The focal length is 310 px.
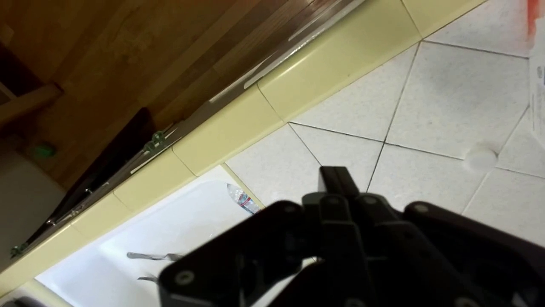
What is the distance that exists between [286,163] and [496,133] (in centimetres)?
21.9

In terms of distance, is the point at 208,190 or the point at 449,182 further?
the point at 208,190

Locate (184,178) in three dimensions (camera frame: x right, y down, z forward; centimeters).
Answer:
(-12.5, 3.3, 43.2)

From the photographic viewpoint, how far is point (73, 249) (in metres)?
0.609

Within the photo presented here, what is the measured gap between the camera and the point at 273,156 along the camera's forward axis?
38.5 centimetres

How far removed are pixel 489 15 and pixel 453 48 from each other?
0.034 metres

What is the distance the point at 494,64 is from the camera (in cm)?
27.3

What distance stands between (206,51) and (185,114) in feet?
1.149

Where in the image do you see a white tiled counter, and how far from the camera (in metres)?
[349,111], 0.329 metres

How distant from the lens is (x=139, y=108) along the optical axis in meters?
1.561

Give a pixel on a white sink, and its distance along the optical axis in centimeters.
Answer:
(179, 213), 75.2 centimeters

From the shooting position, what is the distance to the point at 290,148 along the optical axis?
373mm

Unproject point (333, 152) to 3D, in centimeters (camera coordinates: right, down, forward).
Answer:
(6.8, -0.3, 36.1)

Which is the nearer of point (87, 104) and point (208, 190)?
point (208, 190)

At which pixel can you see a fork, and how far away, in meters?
(147, 256), 0.890 meters

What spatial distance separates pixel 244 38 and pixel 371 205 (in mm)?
1222

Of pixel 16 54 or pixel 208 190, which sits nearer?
pixel 208 190

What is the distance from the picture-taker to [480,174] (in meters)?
0.331

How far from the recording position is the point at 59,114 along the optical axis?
5.633 ft

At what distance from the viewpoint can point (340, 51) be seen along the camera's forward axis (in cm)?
29.4
